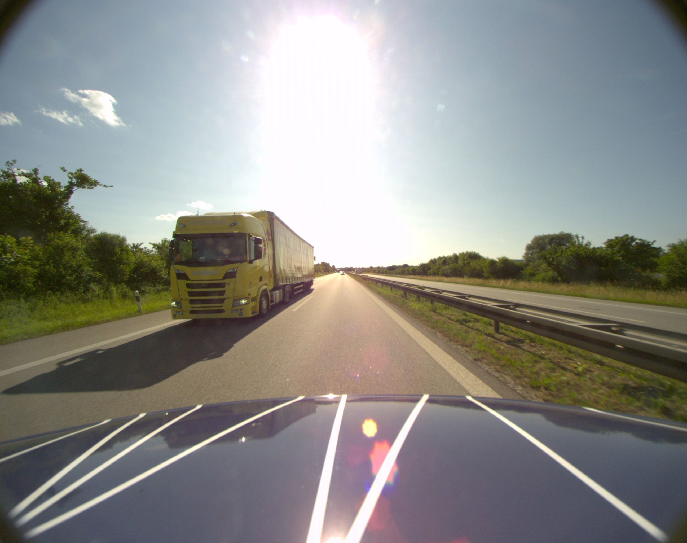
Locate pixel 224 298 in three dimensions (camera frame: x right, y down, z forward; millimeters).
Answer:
(-3541, 730, 7124)

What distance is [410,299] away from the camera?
1273 centimetres

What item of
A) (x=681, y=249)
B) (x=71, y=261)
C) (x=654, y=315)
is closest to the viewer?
(x=654, y=315)

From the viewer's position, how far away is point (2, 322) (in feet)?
27.1

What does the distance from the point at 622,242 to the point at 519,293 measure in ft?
221

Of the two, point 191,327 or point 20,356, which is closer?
point 20,356

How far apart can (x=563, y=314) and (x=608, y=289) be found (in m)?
18.4

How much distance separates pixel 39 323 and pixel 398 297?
15099 mm

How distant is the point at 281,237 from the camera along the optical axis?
1112 centimetres

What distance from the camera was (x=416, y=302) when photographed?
36.4 ft

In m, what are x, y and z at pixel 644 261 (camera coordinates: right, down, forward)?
(72.32, -3.14, 58.28)

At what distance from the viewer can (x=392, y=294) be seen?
49.6ft

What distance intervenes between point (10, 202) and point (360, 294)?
19.6m

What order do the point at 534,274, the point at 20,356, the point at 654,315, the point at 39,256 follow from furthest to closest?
1. the point at 534,274
2. the point at 39,256
3. the point at 654,315
4. the point at 20,356

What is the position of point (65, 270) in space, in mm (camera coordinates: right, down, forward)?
(-12685, -158, 10944)

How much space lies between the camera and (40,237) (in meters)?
13.2

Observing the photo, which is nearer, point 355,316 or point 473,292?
point 355,316

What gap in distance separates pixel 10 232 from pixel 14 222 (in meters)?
0.50

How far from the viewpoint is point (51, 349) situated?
586 centimetres

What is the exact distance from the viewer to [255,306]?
7857 mm

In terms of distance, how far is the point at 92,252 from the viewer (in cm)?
1292

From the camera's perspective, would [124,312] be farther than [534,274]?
No

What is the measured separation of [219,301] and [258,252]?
1854 mm
